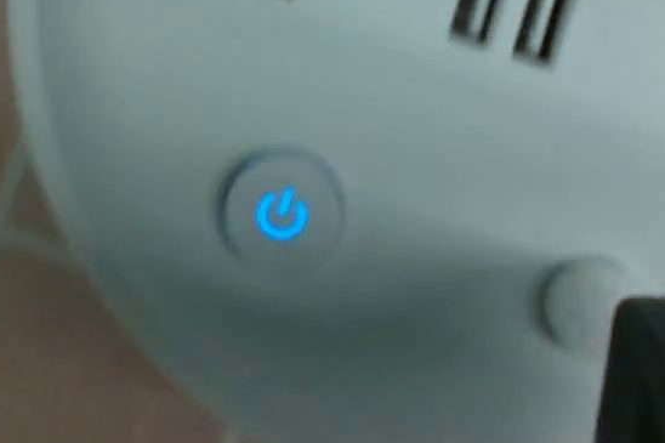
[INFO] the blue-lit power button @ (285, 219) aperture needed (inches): 0.6
